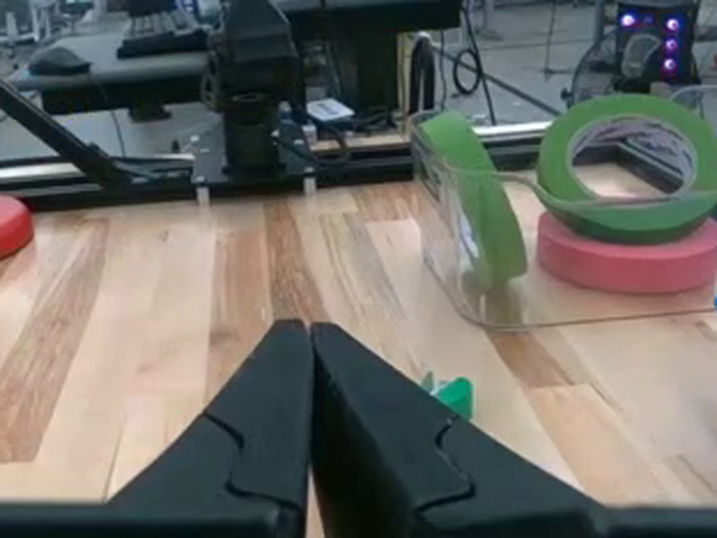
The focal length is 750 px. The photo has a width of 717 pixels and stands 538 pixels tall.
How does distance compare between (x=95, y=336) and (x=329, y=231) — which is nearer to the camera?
(x=95, y=336)

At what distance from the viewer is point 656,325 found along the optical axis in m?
0.495

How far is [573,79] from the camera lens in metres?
3.804

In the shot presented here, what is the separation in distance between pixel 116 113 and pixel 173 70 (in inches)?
4.73

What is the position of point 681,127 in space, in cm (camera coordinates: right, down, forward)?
(22.2, -10.0, 55.7)

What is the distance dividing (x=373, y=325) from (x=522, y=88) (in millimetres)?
3487

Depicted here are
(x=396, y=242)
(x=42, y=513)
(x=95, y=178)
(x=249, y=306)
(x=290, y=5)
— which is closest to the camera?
(x=42, y=513)

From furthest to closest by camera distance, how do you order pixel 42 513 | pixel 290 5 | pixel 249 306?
1. pixel 290 5
2. pixel 249 306
3. pixel 42 513

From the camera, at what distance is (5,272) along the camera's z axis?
594 millimetres

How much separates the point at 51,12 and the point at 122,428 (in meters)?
4.188

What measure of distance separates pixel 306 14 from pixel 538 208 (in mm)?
603

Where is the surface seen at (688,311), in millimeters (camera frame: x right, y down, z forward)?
(204, 25, 508)

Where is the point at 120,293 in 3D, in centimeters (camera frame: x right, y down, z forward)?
(-18.2, 1.9, 55.3)

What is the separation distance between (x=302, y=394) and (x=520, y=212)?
600 millimetres

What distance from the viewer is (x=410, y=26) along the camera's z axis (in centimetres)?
117.0

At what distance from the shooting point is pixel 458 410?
396mm

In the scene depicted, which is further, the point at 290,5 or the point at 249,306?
the point at 290,5

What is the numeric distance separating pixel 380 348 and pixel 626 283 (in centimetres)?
17.4

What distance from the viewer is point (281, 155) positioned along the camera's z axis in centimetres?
77.3

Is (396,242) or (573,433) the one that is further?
(396,242)

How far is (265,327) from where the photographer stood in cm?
50.1

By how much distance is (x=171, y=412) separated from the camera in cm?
41.3

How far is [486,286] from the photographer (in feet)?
1.657
